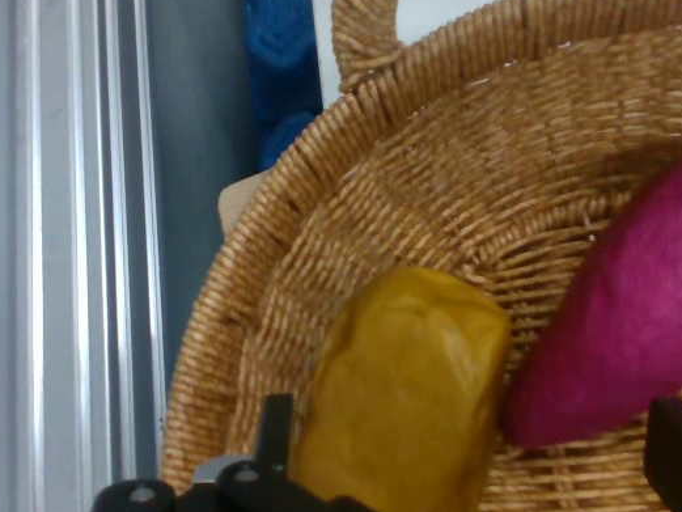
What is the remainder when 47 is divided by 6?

The remainder is 5

Which has the larger depth value, the wicker basket near (441, 223) or the point at (271, 479)?

the wicker basket near (441, 223)

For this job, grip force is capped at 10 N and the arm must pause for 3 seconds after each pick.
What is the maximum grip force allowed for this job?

The grip force is capped at 10 N.

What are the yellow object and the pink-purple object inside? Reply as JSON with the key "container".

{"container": "wicker basket"}

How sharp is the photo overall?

Slightly soft and blurry

So how far is the point at (28, 445) from the wicker basket near (441, 223)? (Unit: centimeters) Round it.

24 cm

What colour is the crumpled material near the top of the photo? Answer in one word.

Blue

